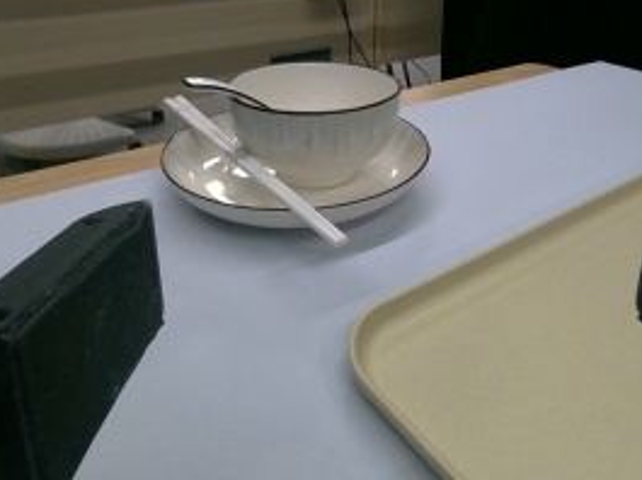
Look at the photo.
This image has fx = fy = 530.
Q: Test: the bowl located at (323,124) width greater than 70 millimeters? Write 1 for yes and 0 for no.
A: 1
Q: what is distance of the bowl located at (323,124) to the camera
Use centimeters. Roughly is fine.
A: Roughly 30 centimeters.
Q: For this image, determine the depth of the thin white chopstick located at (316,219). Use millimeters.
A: Around 269 millimeters.
